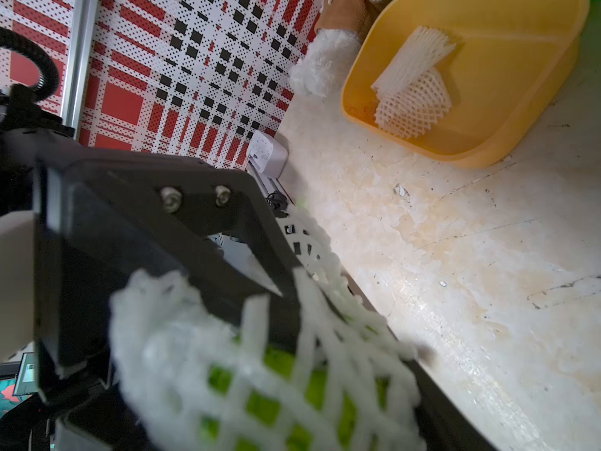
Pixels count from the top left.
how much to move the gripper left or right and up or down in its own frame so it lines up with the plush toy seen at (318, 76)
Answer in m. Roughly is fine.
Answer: Shift 0.03 metres to the right and 0.10 metres up.
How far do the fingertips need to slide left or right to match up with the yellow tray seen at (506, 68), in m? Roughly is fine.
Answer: 0.23 metres to the right, approximately.
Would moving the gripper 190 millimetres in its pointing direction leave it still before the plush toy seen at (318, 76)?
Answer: Yes.
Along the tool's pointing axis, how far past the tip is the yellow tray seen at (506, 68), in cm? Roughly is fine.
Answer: The yellow tray seen at (506, 68): 26 centimetres.
